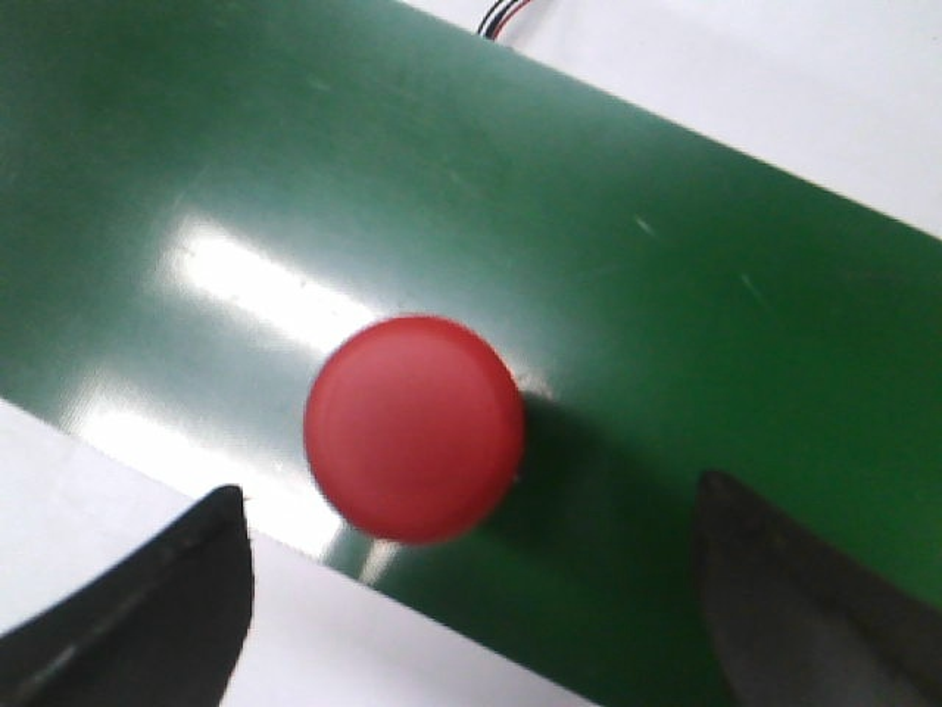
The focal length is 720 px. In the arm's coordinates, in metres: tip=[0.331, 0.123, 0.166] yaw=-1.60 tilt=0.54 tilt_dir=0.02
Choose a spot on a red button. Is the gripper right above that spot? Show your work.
Red button: pixel (414, 416)
Going straight down, the gripper lands at: (484, 535)
Offset right in the image ≈ -0.010 m
Offset up in the image ≈ 0.019 m
Image right, in the arm's axes = (cos(yaw), sin(yaw)) = (cos(-1.60), sin(-1.60)) = (-0.029, -1.000)
Image up, in the arm's axes = (-sin(yaw), cos(yaw)) = (1.000, -0.029)
Move = offset right × image right + offset up × image up = -0.010 × (-0.029, -1.000) + 0.019 × (1.000, -0.029) = (0.019, 0.009) m
New position = tip + move = (0.331, 0.123) + (0.019, 0.009) = (0.350, 0.132) m
Length of the move = √(0.019² + 0.009²) = 0.021 m
Lined up (within 0.02 m)? 0.021 ≥ 0.02, so no
